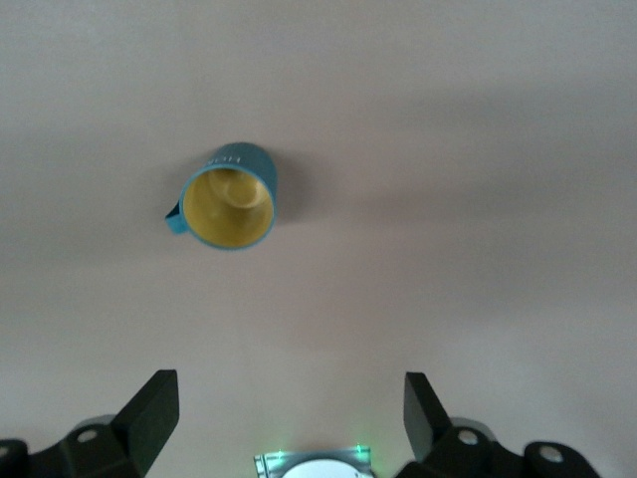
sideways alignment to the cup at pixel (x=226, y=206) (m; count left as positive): +0.092
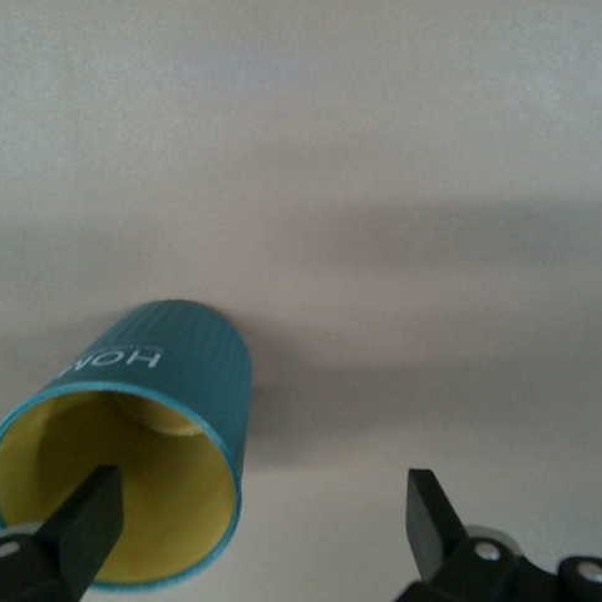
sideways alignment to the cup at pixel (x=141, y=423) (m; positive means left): +0.072
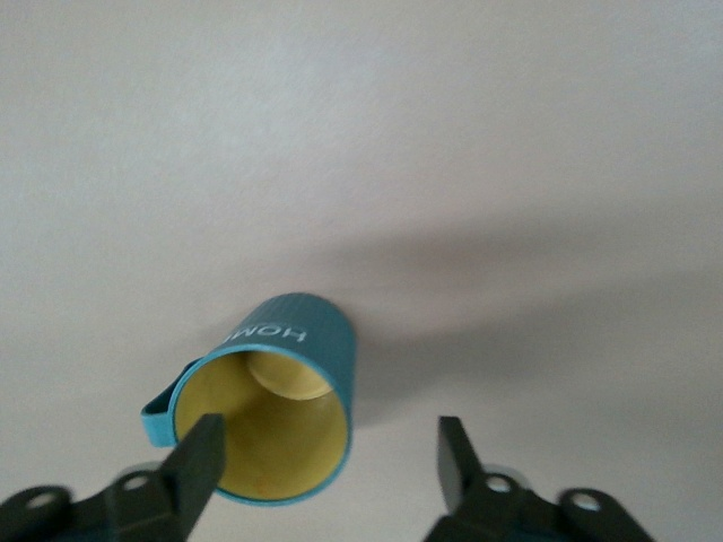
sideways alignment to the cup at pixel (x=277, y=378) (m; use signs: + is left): +0.044
